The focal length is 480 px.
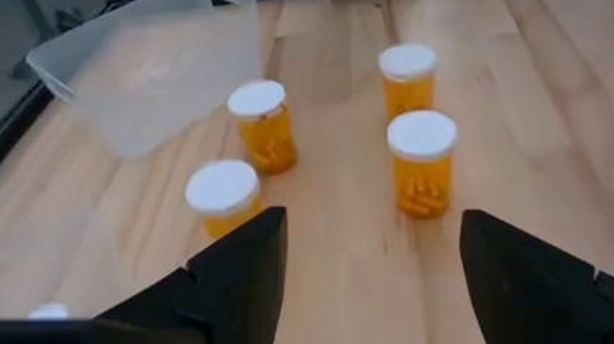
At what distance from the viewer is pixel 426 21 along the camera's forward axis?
54.3 cm

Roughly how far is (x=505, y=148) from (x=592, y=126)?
0.077 meters

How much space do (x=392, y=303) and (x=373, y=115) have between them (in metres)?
0.192

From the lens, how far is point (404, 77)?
1.171 ft

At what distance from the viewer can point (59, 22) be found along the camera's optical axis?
2662 mm

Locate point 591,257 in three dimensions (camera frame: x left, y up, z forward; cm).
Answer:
(-17.8, -5.4, 28.9)

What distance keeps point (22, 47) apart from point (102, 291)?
9.227 feet

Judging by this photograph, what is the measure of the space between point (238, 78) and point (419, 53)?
7.89 inches

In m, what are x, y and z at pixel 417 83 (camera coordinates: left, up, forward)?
(-0.085, 0.068, 0.358)

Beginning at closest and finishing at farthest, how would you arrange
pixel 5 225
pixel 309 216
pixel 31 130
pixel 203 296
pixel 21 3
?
pixel 203 296 → pixel 309 216 → pixel 5 225 → pixel 31 130 → pixel 21 3

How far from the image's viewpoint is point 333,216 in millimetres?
355

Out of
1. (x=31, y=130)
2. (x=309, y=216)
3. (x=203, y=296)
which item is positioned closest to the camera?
(x=203, y=296)

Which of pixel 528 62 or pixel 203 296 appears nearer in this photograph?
pixel 203 296

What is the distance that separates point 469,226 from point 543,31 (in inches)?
18.58

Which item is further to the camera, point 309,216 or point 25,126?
point 25,126

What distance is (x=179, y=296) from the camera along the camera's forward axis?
6.8cm

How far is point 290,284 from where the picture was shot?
0.318 m

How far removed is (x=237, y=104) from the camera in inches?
14.42

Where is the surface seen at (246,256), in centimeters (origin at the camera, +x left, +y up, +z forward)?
(1.0, -1.4, 8.1)

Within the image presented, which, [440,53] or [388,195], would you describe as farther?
[440,53]

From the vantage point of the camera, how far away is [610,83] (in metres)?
0.408

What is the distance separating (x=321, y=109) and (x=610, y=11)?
34.3cm

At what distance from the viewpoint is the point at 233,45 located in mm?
478
